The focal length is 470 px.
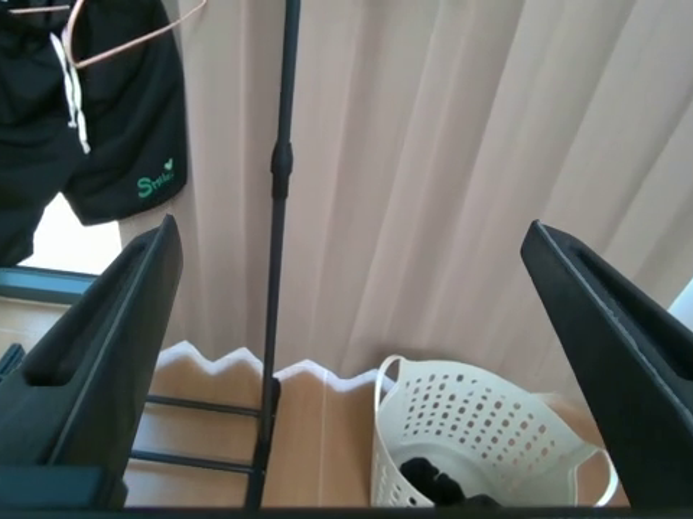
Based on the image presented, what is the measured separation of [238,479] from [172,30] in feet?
3.274

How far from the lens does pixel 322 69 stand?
0.891 m

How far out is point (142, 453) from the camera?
112.9cm

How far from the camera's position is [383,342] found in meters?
1.361

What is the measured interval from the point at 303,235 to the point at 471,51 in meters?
0.532

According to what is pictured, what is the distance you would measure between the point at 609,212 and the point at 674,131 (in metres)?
0.200

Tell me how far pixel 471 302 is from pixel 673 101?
1.970ft

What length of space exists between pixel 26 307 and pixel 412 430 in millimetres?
1229

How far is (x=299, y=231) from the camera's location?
43.65 inches

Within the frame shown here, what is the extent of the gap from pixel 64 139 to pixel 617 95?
3.233ft

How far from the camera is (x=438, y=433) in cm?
123.5

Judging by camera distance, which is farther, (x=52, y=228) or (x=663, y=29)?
(x=52, y=228)

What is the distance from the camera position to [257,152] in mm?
1022

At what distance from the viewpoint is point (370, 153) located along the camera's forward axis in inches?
39.12

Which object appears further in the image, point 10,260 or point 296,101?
point 296,101

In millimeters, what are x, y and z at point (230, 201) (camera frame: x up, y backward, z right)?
(138, -1091, -273)

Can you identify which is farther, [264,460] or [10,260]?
[264,460]

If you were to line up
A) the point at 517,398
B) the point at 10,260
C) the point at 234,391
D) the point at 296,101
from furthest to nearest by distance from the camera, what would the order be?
the point at 234,391, the point at 517,398, the point at 296,101, the point at 10,260

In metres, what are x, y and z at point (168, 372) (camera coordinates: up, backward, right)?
(-0.329, -1.334, -0.518)

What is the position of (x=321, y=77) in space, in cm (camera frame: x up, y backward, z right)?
(35.2, -90.0, -4.9)

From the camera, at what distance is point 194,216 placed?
1055 millimetres

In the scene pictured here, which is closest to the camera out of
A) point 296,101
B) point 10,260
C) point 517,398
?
point 10,260

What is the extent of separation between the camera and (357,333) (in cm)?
129.2
